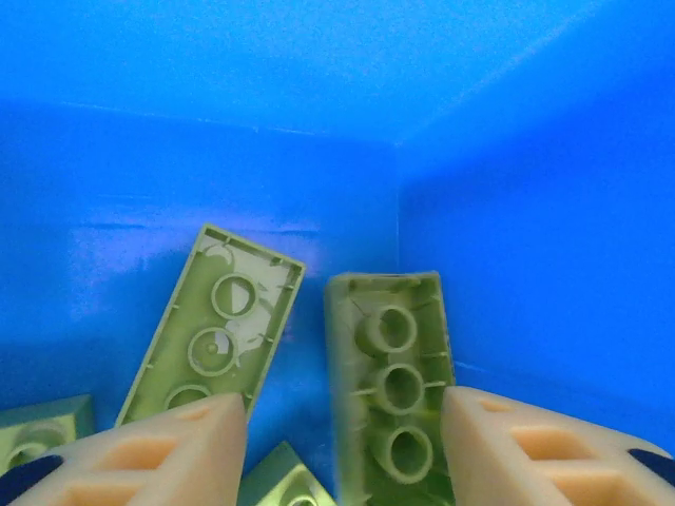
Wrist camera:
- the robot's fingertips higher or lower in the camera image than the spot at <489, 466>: higher
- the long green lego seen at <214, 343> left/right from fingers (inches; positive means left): 1.4
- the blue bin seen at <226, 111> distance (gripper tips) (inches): 3.5
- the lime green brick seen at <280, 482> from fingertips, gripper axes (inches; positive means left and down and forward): 0.6, 1.1, 0.1
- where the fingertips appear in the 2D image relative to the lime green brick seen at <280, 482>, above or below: above
